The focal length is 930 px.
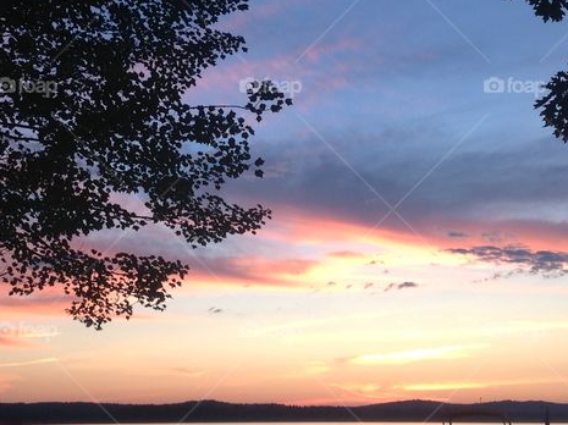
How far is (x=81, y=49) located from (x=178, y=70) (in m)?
1.54

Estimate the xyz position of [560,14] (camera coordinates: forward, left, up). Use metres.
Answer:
(14.24, -4.19, 3.03)

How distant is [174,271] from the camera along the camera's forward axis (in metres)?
14.7

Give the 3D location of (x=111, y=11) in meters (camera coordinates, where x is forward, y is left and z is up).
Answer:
(14.03, 2.63, 3.07)

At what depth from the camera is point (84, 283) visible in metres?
14.7

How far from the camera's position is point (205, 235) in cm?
1469

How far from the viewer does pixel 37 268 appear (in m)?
14.4

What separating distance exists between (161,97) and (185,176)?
1.34 metres

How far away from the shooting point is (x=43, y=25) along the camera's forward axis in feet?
44.4

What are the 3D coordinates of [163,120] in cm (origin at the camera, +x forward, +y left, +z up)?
(1393, 182, 139)

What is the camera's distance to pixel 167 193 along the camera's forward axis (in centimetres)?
1436

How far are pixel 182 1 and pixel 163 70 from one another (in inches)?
45.5

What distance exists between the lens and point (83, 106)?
13.5 metres

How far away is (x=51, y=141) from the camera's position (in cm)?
1348

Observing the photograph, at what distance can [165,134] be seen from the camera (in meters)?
14.0

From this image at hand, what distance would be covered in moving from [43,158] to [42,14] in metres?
2.12
